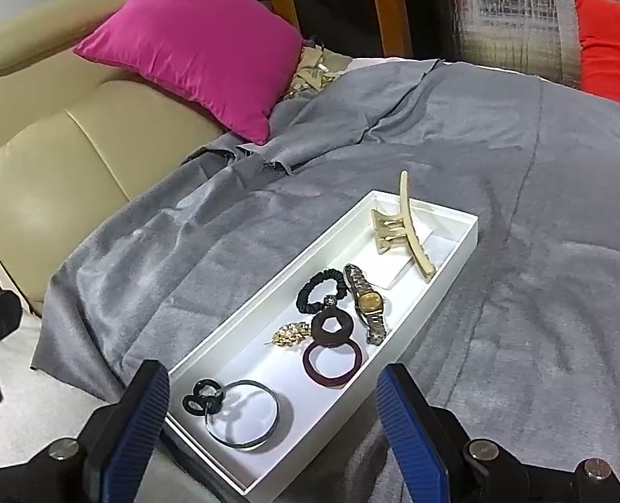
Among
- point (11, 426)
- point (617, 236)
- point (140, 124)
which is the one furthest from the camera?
point (140, 124)

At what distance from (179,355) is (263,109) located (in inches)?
18.92

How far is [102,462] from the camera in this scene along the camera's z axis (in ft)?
0.24

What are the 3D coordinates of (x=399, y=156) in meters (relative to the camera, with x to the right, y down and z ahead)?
(0.146, -0.153, 0.648)

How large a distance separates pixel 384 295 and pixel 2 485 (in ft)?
1.20

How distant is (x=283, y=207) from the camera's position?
0.58 metres

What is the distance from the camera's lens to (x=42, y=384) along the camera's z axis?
0.39m

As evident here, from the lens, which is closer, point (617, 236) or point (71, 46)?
point (617, 236)

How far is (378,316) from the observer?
14.81 inches

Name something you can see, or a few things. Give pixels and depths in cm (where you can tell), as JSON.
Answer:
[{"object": "gold wristwatch", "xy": [368, 301], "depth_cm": 38.8}, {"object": "small black clip", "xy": [203, 397], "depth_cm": 33.2}, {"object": "long white tray", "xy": [451, 249]}, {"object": "silver bangle", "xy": [245, 414]}, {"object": "black scrunchie", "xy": [320, 290], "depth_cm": 42.3}, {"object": "gold brooch", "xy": [291, 334], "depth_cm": 37.3}]

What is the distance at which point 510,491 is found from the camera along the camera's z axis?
0.224 feet

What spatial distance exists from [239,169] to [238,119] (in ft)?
0.34

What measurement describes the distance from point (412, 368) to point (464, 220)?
7.09 inches

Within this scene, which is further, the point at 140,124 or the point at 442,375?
the point at 140,124

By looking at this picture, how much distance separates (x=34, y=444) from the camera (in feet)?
1.05

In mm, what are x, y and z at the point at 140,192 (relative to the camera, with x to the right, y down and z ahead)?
(-277, -99, 640)

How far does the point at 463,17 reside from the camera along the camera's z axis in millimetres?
1009

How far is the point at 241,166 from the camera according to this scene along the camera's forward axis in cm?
65.6
